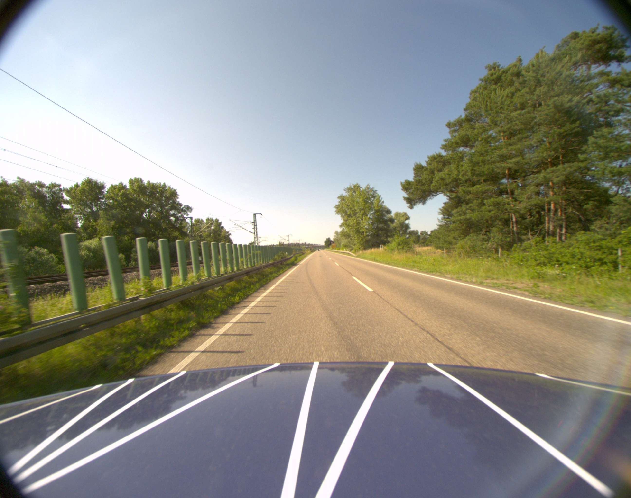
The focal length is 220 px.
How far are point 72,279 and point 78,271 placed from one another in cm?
13

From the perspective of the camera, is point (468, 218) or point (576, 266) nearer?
point (576, 266)

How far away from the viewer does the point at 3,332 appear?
235 cm

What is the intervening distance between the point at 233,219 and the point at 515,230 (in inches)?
1673

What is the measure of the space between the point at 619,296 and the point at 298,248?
5929 cm

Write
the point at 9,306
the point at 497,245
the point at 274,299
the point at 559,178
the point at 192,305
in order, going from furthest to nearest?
the point at 497,245 > the point at 559,178 > the point at 274,299 > the point at 192,305 > the point at 9,306

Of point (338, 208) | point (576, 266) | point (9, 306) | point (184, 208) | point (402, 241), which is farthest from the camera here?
point (184, 208)

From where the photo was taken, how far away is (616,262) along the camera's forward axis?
7.55 m

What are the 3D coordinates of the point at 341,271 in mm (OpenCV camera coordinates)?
(1653, 1369, 15027)

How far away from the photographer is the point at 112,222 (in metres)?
47.3

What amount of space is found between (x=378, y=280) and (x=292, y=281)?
14.3 ft

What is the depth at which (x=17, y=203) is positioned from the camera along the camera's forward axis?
44.1m

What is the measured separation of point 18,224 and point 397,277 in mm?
68878

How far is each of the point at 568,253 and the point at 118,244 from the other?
65282mm

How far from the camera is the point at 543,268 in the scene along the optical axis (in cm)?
1020

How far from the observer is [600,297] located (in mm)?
6084

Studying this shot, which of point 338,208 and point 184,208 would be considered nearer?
point 338,208

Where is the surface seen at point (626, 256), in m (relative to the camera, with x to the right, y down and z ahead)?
(10.30, 0.18, 7.36)

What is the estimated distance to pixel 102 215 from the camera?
152 feet

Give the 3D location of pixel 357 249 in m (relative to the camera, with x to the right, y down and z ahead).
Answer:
(9.83, -0.40, 54.03)

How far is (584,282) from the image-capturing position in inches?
291

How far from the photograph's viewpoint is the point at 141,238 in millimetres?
56861

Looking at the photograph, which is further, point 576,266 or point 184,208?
point 184,208
